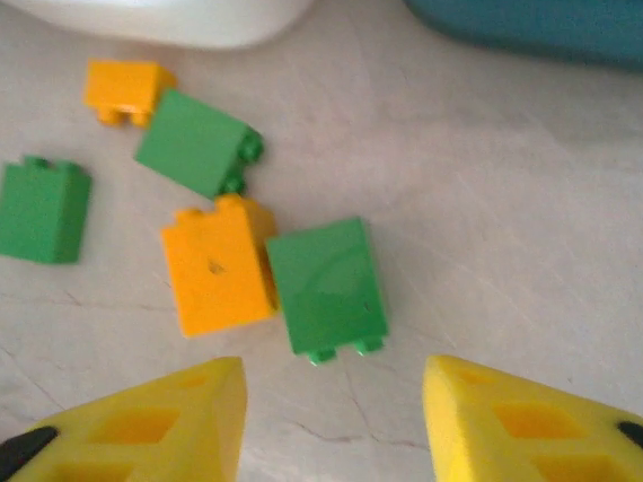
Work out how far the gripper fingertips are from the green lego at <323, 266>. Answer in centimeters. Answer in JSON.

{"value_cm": 5.1}

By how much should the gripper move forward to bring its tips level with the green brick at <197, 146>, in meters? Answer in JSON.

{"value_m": 0.093}

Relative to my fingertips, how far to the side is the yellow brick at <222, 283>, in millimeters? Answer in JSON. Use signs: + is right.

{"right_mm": -36}

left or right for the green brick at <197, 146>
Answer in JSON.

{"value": "left"}

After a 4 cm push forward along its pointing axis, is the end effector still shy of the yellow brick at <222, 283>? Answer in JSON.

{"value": true}

